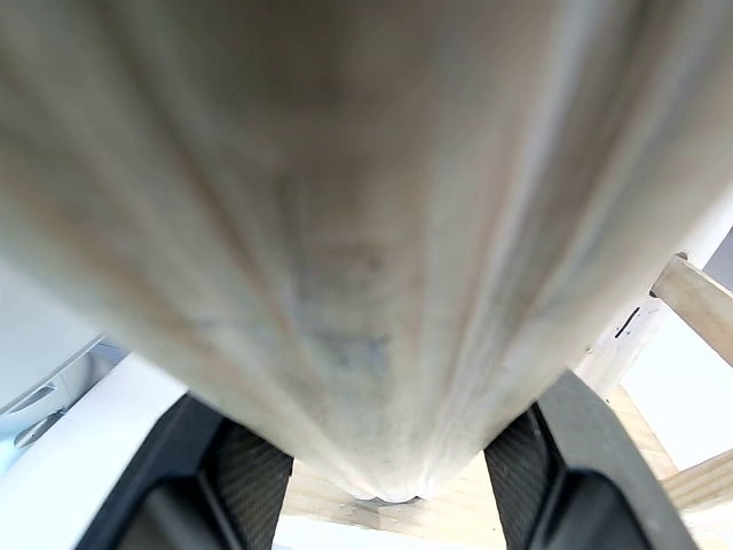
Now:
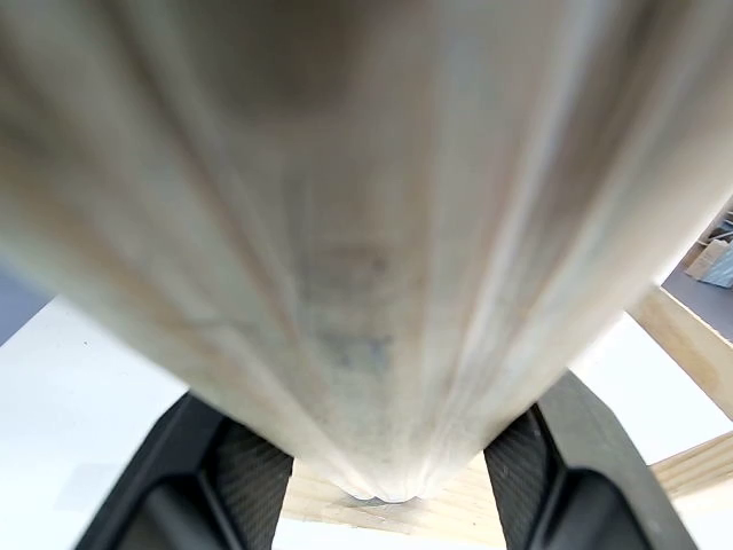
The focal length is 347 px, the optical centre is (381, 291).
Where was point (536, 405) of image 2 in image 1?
on the gripper
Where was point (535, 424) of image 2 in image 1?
on the gripper
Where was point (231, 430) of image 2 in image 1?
on the gripper
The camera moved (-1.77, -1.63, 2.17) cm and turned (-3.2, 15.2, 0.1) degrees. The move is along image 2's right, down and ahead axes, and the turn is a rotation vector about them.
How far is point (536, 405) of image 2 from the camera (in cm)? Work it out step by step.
Same point in image 1: it moves with the camera, so can't triangulate
Depth by eye ~ 6.9 cm
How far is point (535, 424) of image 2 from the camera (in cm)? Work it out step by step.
Same point in image 1: it moves with the camera, so can't triangulate
Depth by eye ~ 6.6 cm
